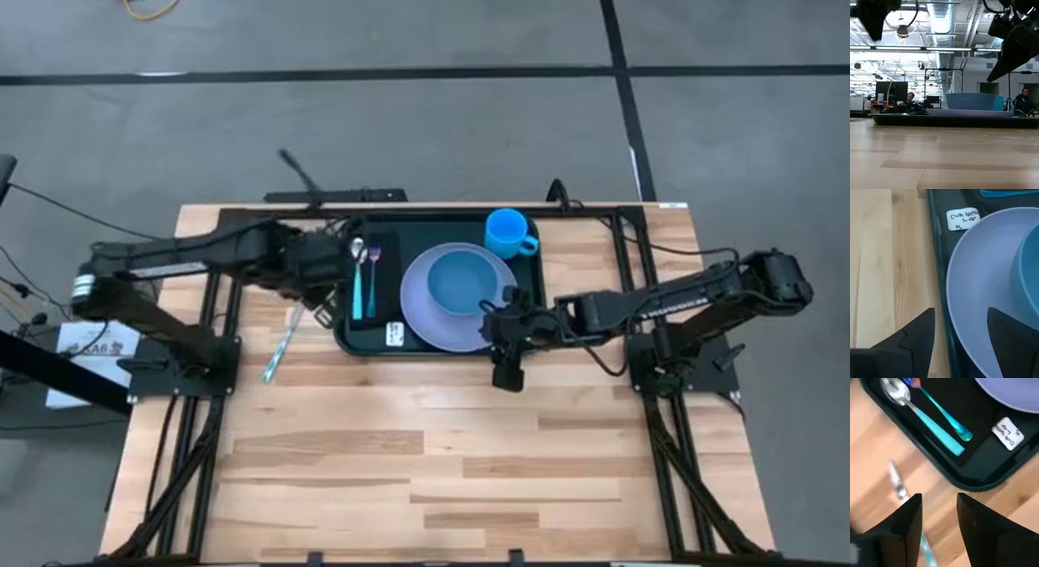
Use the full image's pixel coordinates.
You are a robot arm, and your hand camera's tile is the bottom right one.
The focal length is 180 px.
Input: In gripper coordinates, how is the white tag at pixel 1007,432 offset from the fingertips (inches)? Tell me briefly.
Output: About 5.3 inches right, 0.5 inches up and 8.8 inches forward.
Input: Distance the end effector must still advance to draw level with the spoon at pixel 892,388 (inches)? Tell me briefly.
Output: Roughly 10.7 inches.
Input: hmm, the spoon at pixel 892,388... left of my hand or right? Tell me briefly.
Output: Pretty sure it's left.
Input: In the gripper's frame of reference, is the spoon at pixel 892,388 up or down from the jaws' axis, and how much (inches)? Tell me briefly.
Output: Should be 3.5 inches up.
